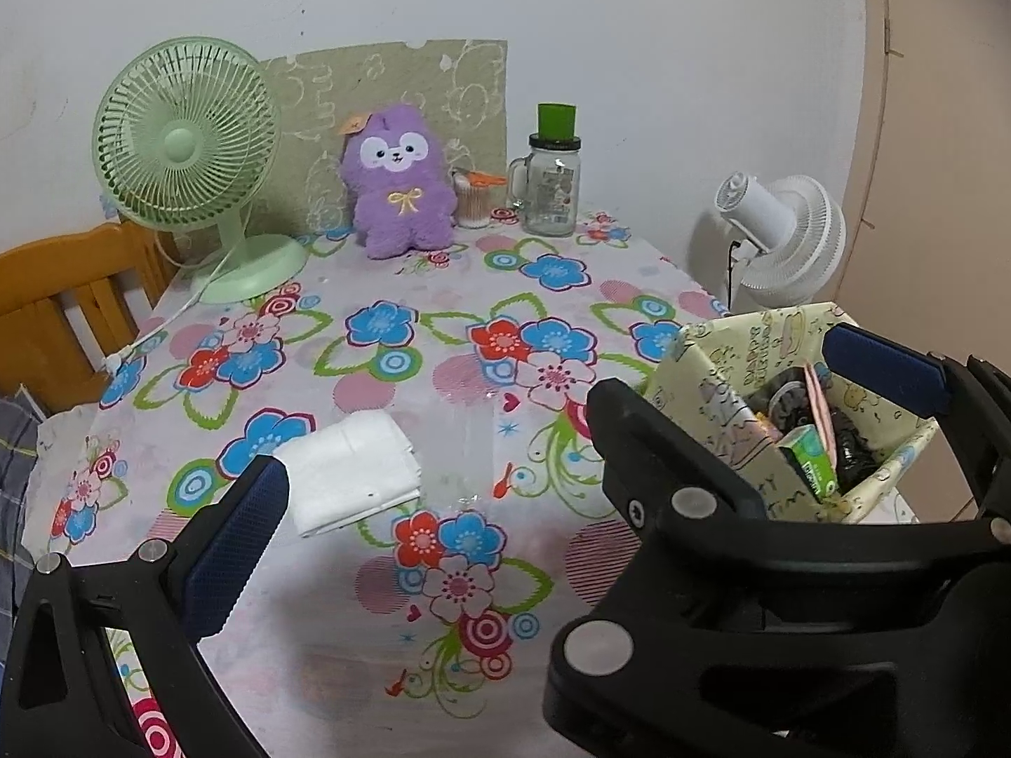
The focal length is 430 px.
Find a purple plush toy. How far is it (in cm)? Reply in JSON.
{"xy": [397, 184], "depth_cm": 52.9}
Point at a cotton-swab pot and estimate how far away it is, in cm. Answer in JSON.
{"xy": [474, 198], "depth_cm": 60.5}
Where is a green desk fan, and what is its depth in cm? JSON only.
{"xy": [186, 156], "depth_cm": 33.7}
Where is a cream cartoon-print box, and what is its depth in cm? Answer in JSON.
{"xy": [713, 387], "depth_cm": 21.4}
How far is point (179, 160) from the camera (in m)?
0.336
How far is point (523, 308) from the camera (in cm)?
45.4
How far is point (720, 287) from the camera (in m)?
0.954
